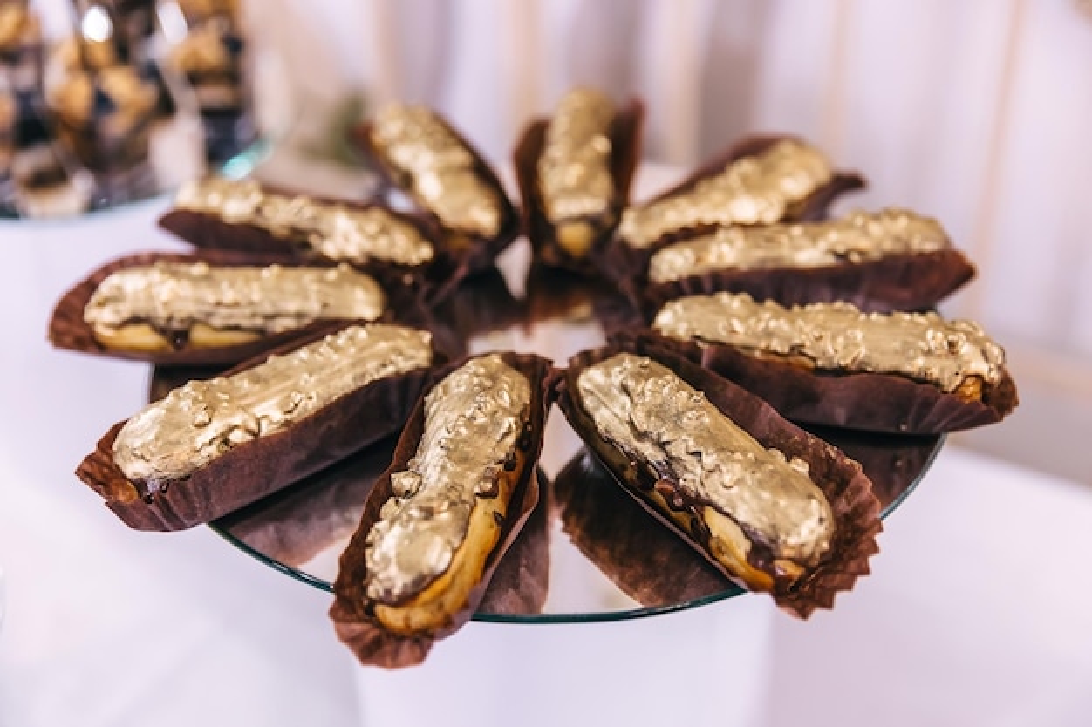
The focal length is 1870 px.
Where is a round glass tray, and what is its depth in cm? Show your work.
Location: (571, 478)
Opposite edges: (152, 394), (913, 485)
Span in pixels = sqrt((913 - 152)**2 + (485 - 394)**2) = 766 px
True span ~ 24.7 cm
Depth = focal length * true span / span in pixels = 1870 * 24.7 / 766 = 60.3 cm
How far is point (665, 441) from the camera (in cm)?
59.7
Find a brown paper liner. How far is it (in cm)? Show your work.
Location: (852, 394)
Opposite edges: (642, 335), (1005, 415)
Span in pixels = sqrt((1005 - 642)**2 + (415 - 335)**2) = 372 px
True span ~ 12.4 cm
Depth = focal length * true span / span in pixels = 1870 * 12.4 / 372 = 62.3 cm
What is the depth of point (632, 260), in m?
0.701
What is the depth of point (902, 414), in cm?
62.3
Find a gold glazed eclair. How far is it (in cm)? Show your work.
Location: (848, 363)
Opposite edges: (653, 325), (1016, 394)
Span in pixels = sqrt((1016 - 653)**2 + (394 - 325)**2) = 369 px
True span ~ 12.5 cm
Depth = focal length * true span / span in pixels = 1870 * 12.5 / 369 = 63.3 cm
